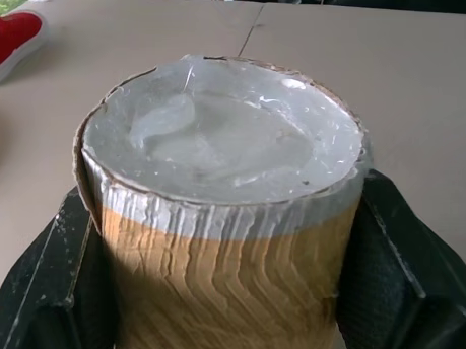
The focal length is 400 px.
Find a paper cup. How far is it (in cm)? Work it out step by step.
Position in the image: (222, 166)
Edges: (97, 226), (350, 226)
Size in pixels = 350 - 97 = 253 px
Actual size ≈ 4.4 cm
Depth = focal length · actual size / size in pixels = 400 · 4.4 / 253 = 7.0 cm
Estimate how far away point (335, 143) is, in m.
0.074
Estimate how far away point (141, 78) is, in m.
0.090
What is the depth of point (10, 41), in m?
0.489
